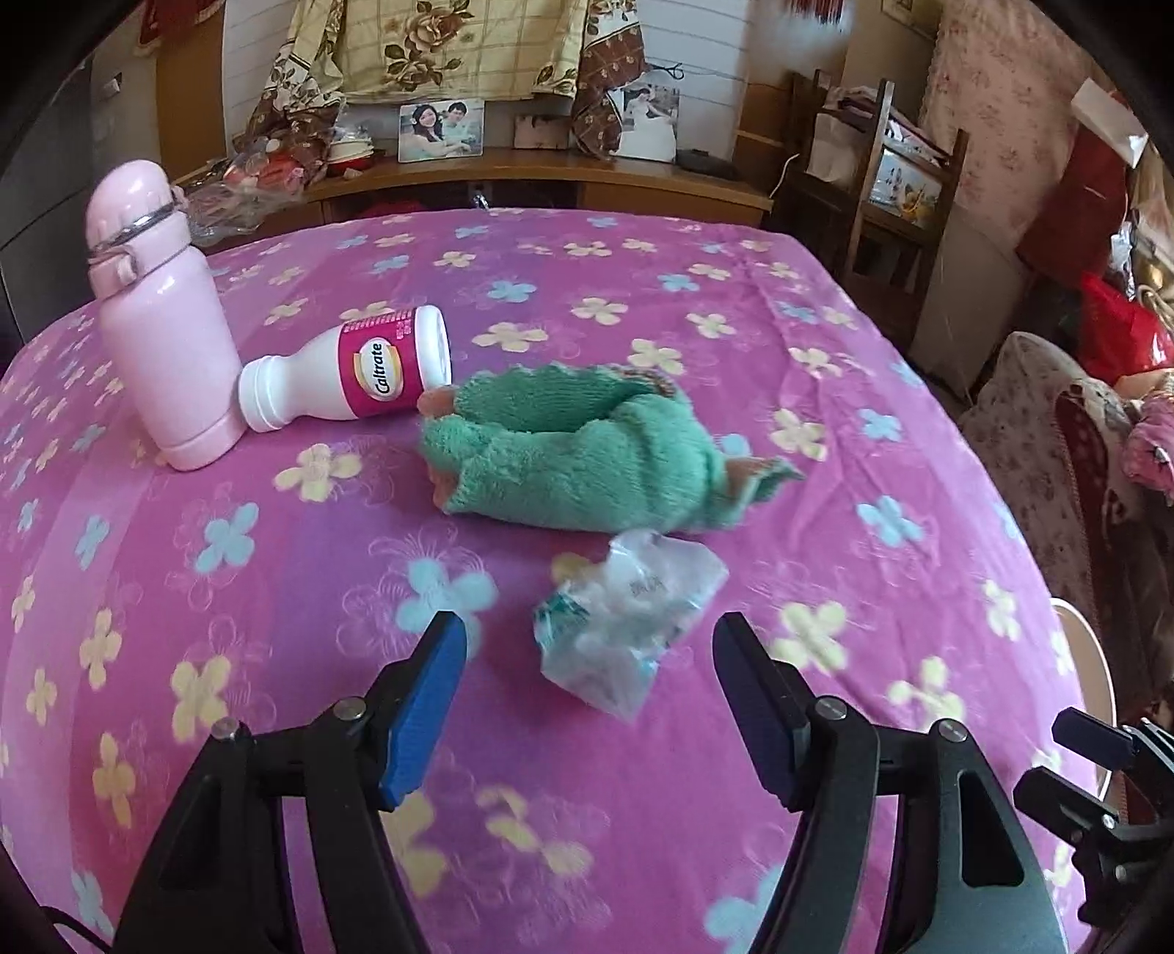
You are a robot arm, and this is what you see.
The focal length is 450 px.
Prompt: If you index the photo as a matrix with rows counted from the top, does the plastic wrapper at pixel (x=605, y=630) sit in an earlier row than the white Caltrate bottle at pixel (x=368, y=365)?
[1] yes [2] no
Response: 2

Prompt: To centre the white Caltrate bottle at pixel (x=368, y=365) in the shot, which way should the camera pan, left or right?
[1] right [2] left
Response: 2

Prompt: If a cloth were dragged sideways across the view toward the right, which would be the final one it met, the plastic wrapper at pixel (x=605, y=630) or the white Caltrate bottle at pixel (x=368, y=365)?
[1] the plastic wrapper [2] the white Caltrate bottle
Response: 1

